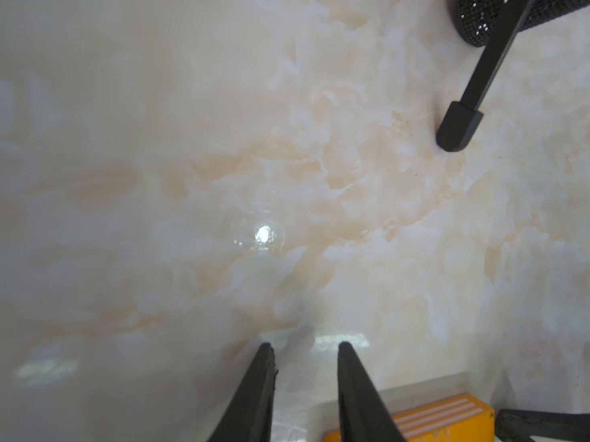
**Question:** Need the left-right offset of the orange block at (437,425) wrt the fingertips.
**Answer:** 55 millimeters to the right.

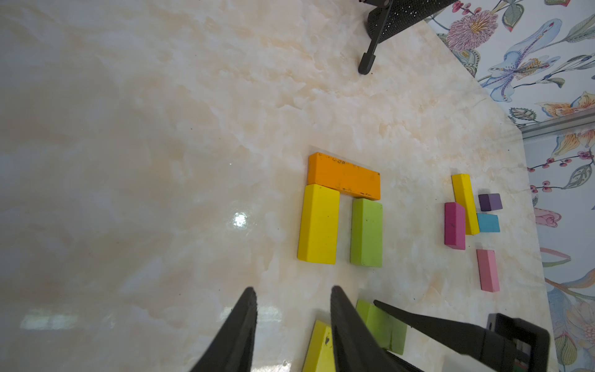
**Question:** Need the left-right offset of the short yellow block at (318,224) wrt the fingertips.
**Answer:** 19 millimeters to the right.

